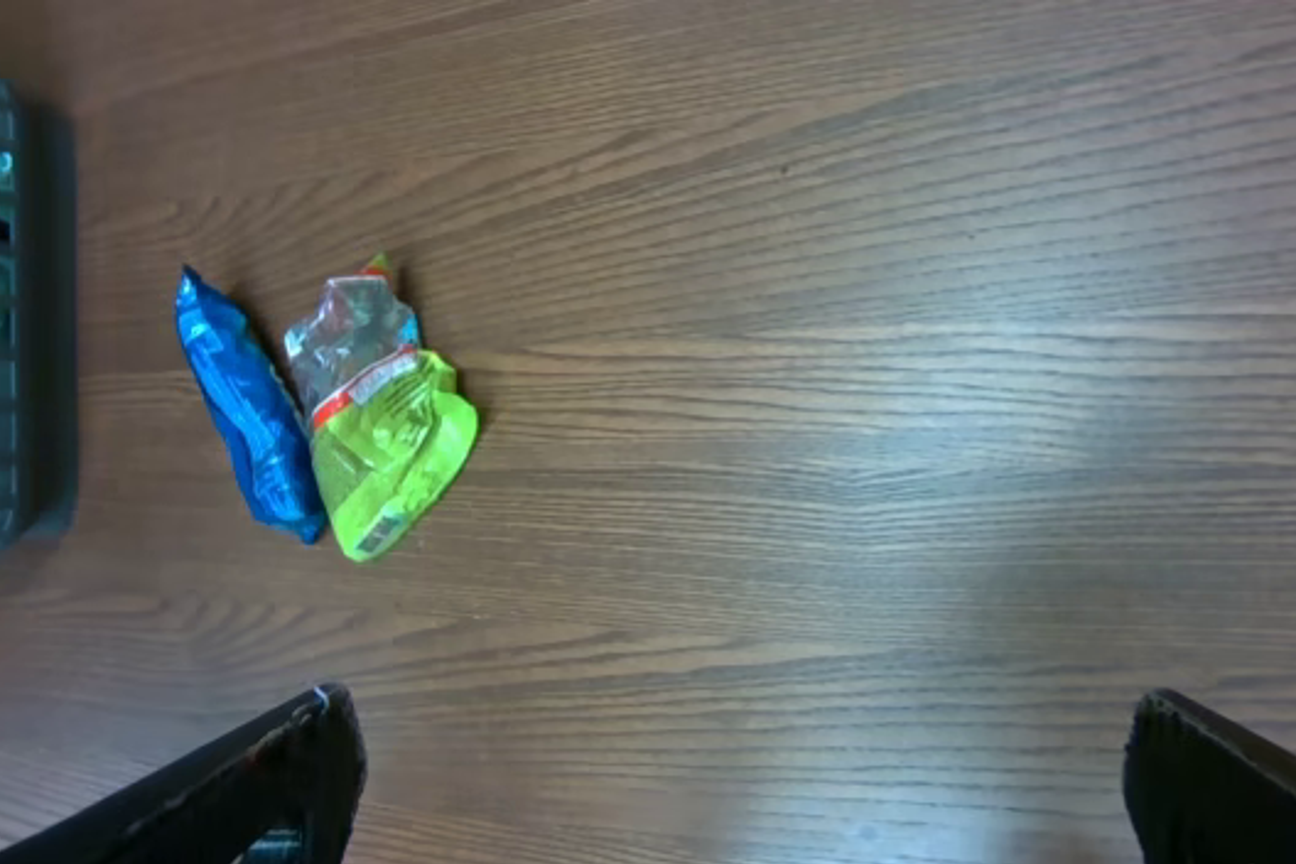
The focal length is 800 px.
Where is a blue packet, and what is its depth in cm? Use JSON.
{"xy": [258, 420], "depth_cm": 49.1}
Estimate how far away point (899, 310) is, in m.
0.405
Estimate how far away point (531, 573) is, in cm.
47.1
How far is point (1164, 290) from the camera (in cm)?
36.6
